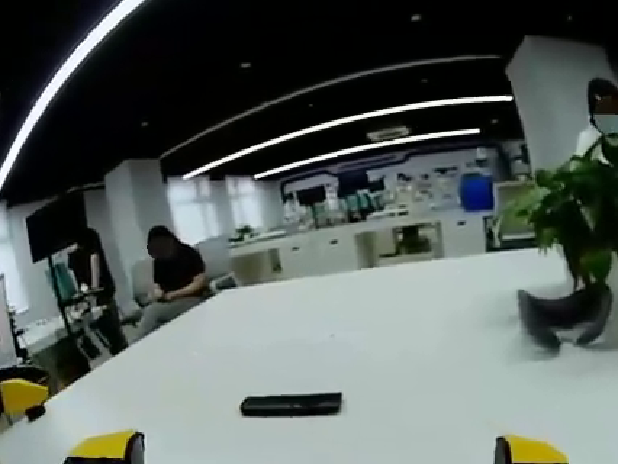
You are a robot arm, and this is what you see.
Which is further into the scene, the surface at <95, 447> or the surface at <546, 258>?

the surface at <546, 258>

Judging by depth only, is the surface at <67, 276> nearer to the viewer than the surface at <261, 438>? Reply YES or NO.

NO

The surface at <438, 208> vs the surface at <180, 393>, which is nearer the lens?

the surface at <180, 393>

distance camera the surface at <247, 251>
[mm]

3268 millimeters

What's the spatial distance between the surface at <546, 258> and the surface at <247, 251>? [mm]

2882 millimeters

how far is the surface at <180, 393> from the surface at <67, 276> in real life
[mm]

1572 millimeters

